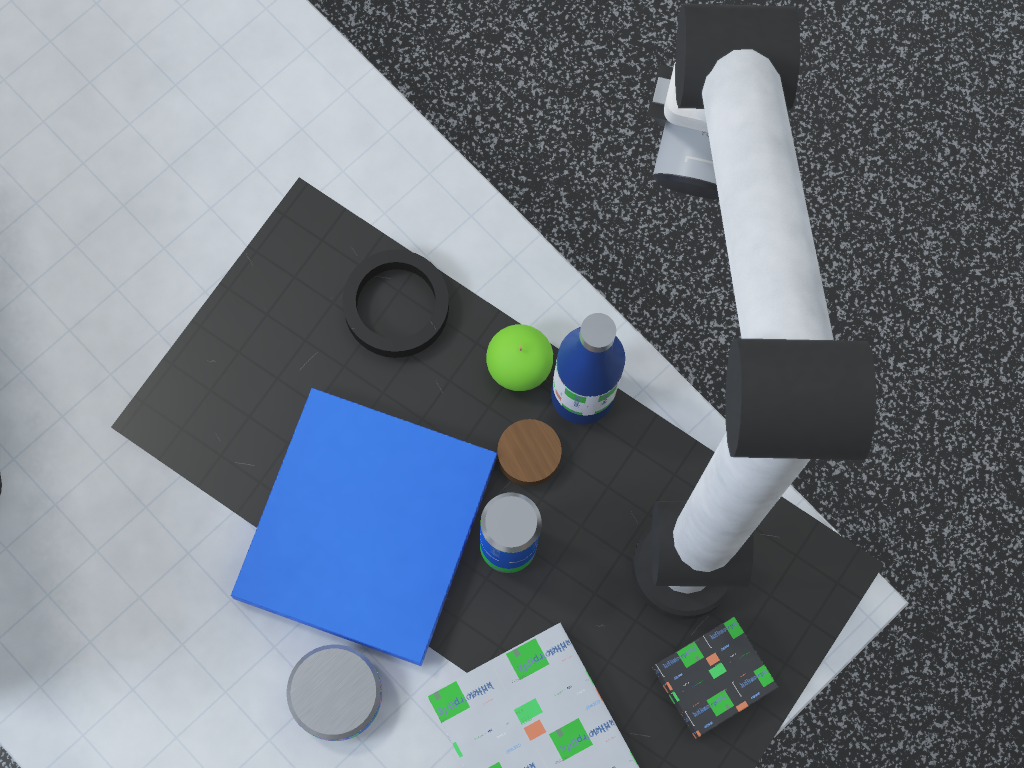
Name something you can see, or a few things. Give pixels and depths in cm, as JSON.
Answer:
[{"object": "box", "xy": [714, 677], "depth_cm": 172.6}, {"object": "can", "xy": [509, 532], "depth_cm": 164.8}]

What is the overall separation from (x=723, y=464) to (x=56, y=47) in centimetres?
93.0

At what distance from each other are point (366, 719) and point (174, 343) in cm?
40.6

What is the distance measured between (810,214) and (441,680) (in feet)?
3.99

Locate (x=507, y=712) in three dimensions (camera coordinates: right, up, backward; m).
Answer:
(-0.004, -0.297, -1.723)

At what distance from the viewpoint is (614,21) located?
279.9cm

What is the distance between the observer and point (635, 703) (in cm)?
174.9

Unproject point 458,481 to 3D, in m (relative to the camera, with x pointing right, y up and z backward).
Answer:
(-0.050, -0.091, -1.767)

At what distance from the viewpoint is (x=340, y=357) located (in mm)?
1820

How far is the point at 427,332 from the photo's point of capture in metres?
1.80

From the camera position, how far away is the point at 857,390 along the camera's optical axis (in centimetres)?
111.9

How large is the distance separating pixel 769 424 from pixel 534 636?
0.67 metres

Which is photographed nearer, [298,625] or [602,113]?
[298,625]

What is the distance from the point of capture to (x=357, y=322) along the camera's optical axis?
1804mm

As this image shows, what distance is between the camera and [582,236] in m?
2.72

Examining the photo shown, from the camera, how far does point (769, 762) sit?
255.1 cm

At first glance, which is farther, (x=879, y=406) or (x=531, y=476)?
(x=879, y=406)
